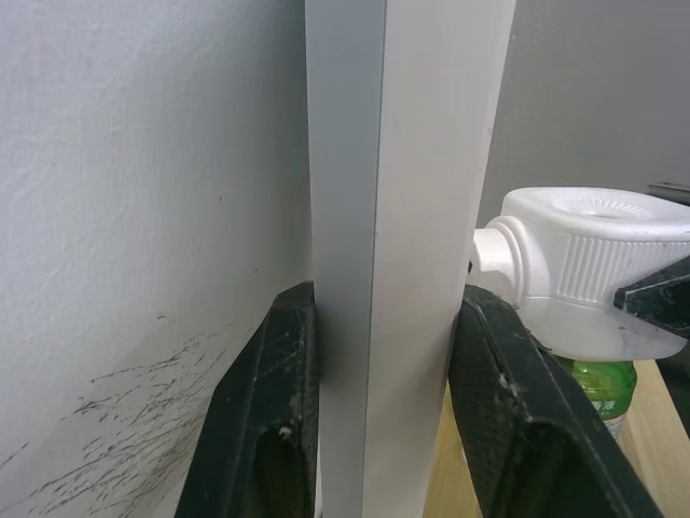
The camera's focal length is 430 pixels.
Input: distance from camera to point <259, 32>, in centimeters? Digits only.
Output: 9.2
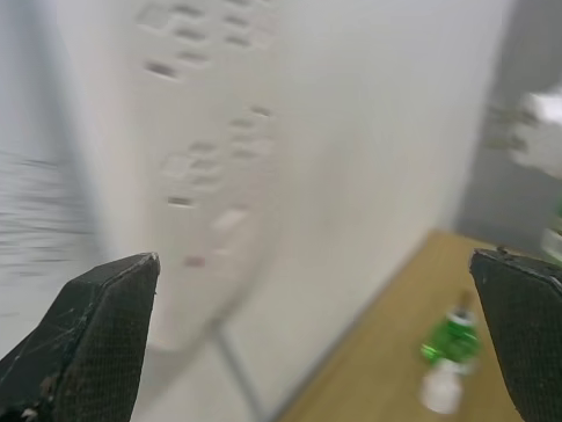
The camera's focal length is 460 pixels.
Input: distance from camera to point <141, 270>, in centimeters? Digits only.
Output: 9.2
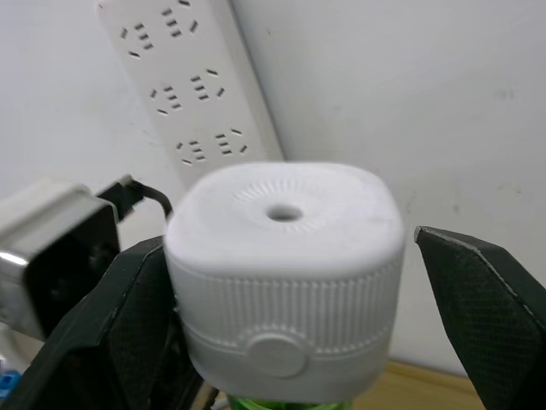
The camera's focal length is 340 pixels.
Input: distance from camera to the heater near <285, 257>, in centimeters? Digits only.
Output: 6.6
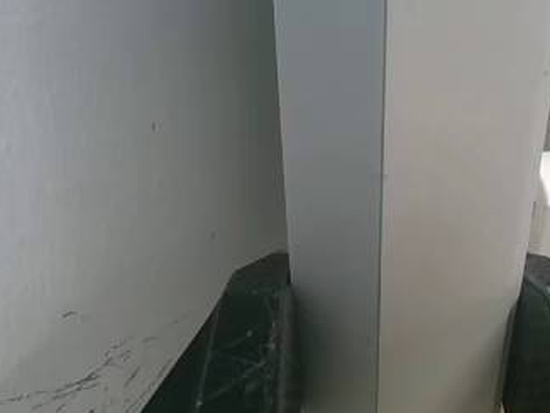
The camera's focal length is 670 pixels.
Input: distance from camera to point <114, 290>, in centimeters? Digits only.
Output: 10.4
